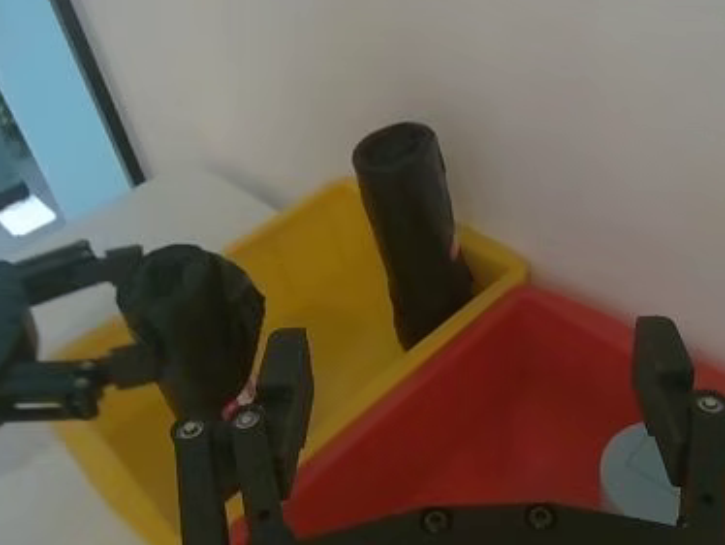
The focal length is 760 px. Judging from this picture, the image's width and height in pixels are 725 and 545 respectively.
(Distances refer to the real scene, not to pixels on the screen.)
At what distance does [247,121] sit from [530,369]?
332mm

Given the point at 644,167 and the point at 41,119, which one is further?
the point at 41,119

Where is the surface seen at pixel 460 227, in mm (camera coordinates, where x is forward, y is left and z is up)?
(487, -63, 29)

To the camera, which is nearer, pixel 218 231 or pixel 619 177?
pixel 619 177

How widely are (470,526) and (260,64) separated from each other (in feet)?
1.664

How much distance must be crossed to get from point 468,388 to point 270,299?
0.573 ft

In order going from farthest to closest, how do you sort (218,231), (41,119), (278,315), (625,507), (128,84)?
(41,119) > (128,84) > (218,231) > (278,315) > (625,507)

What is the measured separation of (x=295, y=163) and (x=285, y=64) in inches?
3.70

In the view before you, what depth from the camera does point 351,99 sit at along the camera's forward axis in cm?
50.4

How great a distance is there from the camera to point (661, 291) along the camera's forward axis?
383mm

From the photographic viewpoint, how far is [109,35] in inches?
31.23

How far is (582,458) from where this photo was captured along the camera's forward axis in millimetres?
415

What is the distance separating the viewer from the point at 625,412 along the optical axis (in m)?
0.405

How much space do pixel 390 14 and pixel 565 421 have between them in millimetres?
253

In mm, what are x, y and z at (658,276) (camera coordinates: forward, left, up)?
(379, -151, -2)

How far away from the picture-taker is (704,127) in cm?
30.8

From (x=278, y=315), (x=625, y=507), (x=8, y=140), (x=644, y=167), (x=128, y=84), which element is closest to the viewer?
(x=625, y=507)

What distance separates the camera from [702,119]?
30.6 centimetres

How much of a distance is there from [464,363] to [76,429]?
201mm

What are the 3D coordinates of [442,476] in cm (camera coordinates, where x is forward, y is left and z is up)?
(42.8, -4.5, -11.1)

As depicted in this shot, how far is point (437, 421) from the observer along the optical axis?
0.414 m

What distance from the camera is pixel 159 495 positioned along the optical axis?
465 mm

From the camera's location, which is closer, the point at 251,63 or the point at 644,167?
the point at 644,167
